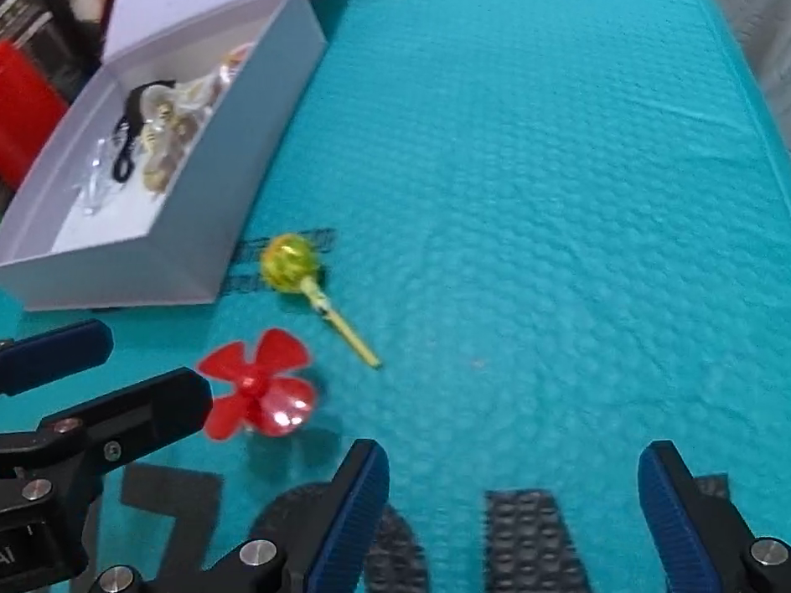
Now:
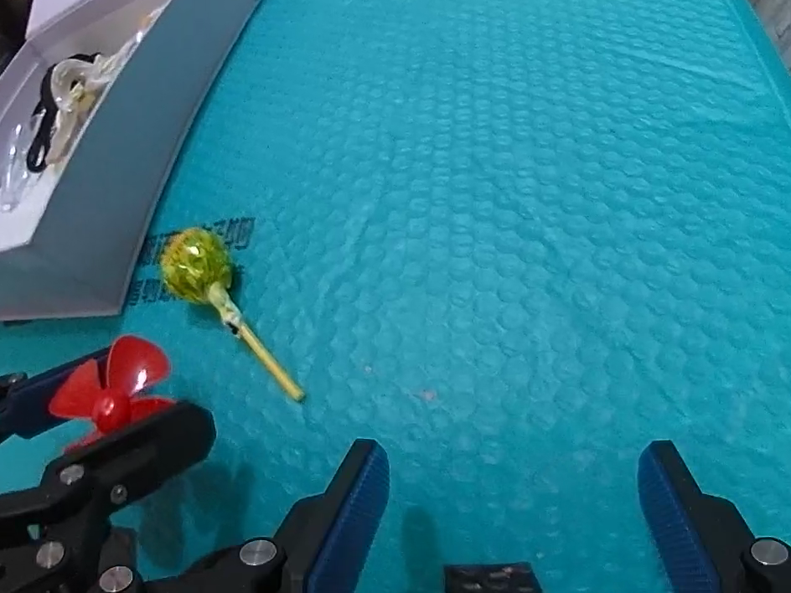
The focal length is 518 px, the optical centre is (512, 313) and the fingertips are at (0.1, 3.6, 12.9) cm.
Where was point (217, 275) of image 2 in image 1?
[309, 271]
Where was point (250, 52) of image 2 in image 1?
[322, 91]
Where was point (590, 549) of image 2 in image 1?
[600, 480]
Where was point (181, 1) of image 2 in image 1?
[265, 45]
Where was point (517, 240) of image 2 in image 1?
[548, 250]
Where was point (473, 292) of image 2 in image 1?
[514, 288]
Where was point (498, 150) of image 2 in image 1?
[534, 180]
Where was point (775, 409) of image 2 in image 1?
[745, 376]
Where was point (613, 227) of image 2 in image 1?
[622, 240]
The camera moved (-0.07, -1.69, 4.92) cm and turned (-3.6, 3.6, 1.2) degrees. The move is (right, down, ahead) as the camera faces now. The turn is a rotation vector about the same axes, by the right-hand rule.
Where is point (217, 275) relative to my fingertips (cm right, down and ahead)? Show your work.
Same point in image 1: (309, 271)
Lens distortion: too large to triangulate
Estimated depth ≈ 15.8 cm
Right of the camera ≈ -10.2 cm
Down from the camera ≈ -1.3 cm
From the fingertips = (right, down, depth) - fingertips = (-10.2, -1.3, 15.8) - (0.1, 3.6, 12.9) = (-10.3, -4.9, 2.9) cm
Between the fingers? no
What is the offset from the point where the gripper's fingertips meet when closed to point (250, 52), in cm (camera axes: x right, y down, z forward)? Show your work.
Same point in image 1: (322, 91)
Lens distortion: too large to triangulate
Estimated depth ≈ 23.1 cm
Right of the camera ≈ -14.4 cm
Down from the camera ≈ -14.3 cm
From the fingertips = (right, down, depth) - fingertips = (-14.4, -14.3, 23.1) - (0.1, 3.6, 12.9) = (-14.5, -17.9, 10.2) cm
Between the fingers? no
